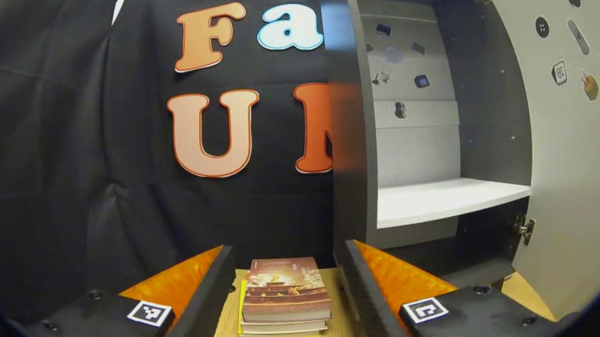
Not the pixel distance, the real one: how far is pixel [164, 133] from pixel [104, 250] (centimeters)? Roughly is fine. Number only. 53
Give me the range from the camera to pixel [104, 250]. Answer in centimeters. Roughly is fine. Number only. 63
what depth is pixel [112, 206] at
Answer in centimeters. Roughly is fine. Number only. 70
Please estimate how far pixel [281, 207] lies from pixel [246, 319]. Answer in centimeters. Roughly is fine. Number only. 43
